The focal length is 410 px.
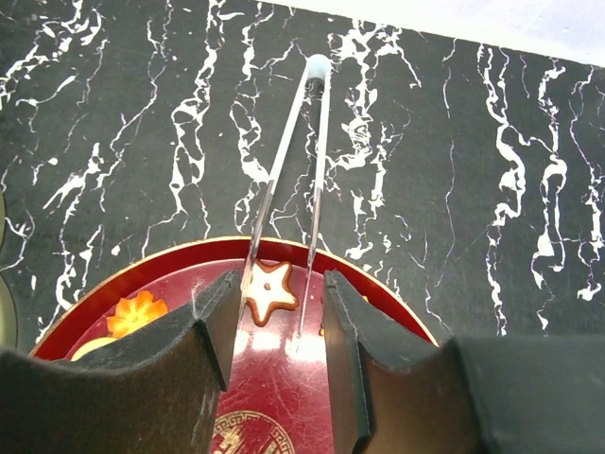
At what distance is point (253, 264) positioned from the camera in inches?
11.68

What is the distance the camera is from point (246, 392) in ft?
0.911

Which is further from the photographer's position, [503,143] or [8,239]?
[503,143]

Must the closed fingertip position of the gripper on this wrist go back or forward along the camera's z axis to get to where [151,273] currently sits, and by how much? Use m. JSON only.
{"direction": "forward", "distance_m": 0.138}

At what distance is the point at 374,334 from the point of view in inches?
3.36

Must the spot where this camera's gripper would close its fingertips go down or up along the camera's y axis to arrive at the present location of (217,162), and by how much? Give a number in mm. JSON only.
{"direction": "up", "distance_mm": 71}

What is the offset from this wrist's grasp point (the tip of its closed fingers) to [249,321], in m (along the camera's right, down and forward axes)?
(-0.030, 0.048, 0.144)

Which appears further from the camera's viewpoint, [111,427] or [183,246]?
[183,246]

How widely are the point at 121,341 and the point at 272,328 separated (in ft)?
0.705

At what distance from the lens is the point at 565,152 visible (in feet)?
1.205

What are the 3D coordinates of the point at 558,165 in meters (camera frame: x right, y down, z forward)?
(0.227, -0.054, 0.362)

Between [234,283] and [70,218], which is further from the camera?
[70,218]

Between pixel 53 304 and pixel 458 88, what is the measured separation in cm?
37.9

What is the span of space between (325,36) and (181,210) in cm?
21.1

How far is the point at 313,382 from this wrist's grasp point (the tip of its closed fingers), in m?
0.163

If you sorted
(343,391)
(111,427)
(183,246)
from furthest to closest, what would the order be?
(183,246) > (343,391) > (111,427)

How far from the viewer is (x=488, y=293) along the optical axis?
1.050 ft

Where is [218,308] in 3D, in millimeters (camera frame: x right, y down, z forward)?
(-22, 22, 109)

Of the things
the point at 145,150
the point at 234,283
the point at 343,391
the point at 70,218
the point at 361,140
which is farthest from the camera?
the point at 361,140

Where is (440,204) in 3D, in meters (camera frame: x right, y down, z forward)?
(0.114, -0.018, 0.339)

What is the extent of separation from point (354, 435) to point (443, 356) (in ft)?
0.140

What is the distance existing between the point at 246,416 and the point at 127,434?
0.238m

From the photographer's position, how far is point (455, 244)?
12.99 inches

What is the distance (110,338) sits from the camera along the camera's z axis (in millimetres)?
268

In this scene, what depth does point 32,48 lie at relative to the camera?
347 millimetres

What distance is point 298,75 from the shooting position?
1.196 feet

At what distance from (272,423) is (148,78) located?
29.1cm
